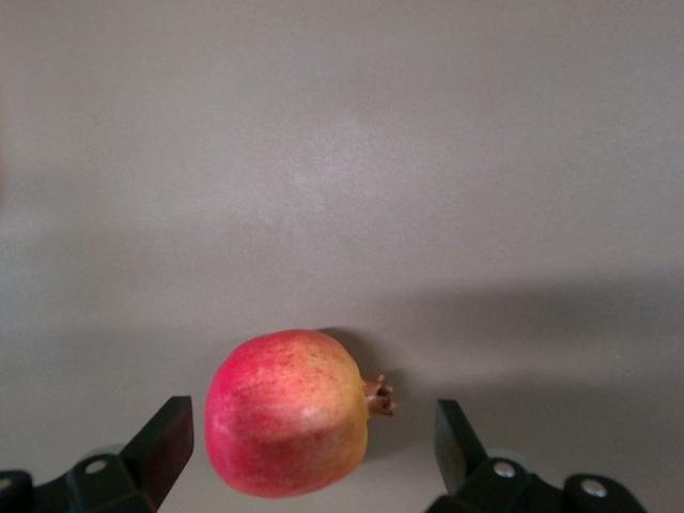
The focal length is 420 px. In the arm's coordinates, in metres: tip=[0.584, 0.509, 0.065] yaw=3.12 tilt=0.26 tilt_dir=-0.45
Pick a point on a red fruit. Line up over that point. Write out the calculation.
Red fruit: pixel (291, 403)
Spot straight below the gripper: (324, 400)
Error right in the picture ~ -0.013 m
Error up in the picture ~ 0.000 m
Picture right, in the arm's axes = (cos(yaw), sin(yaw)) = (cos(3.12), sin(3.12)) = (-1.000, 0.022)
Picture up, in the arm's axes = (-sin(yaw), cos(yaw)) = (-0.022, -1.000)
Move = error right * picture right + error up * picture up = -0.013 * (-1.000, 0.022) + 0.000 * (-0.022, -1.000) = (0.013, 0.000) m
New position = tip + move = (0.584, 0.509) + (0.013, 0.000) = (0.597, 0.509) m
Distance to move = sqrt(0.013**2 + 0.000**2) = 0.013 m
Lined up before the move (within 0.02 m)? 0.013 < 0.02, so yes
